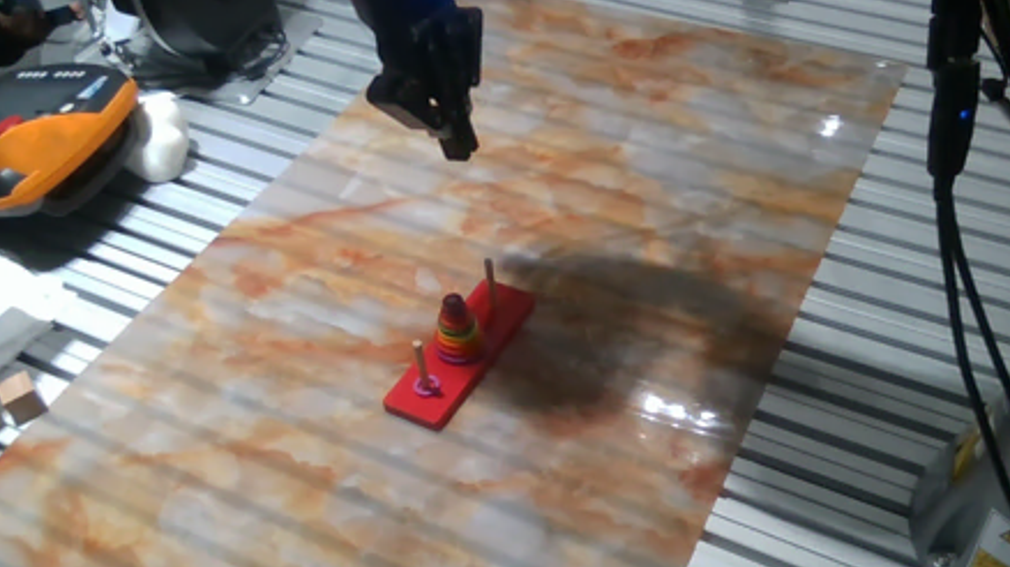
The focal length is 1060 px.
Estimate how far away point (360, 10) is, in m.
0.740
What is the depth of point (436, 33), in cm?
77.5
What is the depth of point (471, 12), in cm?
81.1
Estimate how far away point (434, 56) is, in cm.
76.5
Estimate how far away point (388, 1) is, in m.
0.721
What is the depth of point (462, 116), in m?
0.829
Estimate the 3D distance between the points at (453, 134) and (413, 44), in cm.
8.2
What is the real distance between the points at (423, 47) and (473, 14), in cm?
7.1
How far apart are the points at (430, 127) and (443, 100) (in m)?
0.026
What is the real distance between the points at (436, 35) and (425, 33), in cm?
1.3
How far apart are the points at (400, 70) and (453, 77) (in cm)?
5.8
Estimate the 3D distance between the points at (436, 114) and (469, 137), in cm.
4.9
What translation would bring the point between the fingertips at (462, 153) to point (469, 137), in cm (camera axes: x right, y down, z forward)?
0.6, -1.2, -0.4
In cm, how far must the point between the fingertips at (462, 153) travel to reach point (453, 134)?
3.0
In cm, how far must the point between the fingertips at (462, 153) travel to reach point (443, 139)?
3.3
